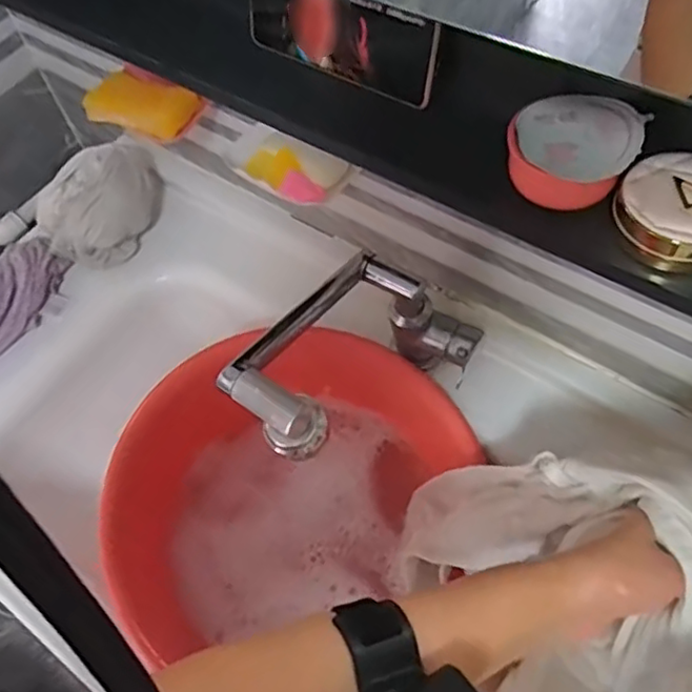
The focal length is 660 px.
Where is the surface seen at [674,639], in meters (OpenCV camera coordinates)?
(0.199, 0.178, 0.402)

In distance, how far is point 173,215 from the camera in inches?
35.19

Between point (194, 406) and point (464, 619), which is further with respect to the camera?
point (194, 406)

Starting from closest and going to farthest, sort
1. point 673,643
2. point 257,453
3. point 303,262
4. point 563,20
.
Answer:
1. point 673,643
2. point 257,453
3. point 303,262
4. point 563,20

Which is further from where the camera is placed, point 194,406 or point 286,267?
point 286,267

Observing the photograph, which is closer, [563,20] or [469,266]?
[469,266]

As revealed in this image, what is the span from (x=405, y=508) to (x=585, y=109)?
0.44 m

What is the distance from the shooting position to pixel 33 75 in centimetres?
105.1

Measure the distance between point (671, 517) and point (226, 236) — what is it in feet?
2.03

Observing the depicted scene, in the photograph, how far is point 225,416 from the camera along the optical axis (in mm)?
723

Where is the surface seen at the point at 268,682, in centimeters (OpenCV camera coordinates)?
(-3.8, 16.6, 32.8)

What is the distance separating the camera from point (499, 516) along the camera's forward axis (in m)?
0.56

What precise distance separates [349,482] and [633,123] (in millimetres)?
459

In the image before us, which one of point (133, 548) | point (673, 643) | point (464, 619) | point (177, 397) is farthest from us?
point (177, 397)

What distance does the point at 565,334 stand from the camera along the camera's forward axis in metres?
0.66

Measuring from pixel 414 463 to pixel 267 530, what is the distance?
6.84 inches

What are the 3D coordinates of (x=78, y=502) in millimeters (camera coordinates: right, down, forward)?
(-337, 197, 837)

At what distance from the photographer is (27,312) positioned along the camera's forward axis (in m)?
0.81

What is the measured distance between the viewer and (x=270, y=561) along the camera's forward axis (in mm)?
685

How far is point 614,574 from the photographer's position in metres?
0.38

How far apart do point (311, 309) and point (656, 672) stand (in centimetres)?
35.6

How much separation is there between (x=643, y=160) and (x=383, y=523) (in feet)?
1.46

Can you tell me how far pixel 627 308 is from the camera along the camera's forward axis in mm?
588
